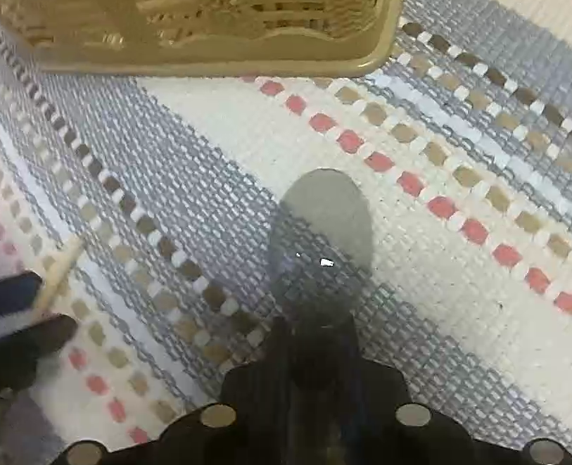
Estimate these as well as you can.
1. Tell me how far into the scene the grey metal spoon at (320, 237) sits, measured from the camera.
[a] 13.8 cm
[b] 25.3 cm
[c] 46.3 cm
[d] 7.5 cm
[a] 13.8 cm
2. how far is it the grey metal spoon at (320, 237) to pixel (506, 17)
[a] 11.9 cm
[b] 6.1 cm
[a] 11.9 cm
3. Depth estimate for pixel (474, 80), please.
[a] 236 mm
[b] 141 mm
[b] 141 mm
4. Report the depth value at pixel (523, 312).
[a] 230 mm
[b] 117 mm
[b] 117 mm
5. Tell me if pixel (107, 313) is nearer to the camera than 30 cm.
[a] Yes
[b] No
[a] Yes
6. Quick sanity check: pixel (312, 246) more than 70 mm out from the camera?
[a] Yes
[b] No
[a] Yes
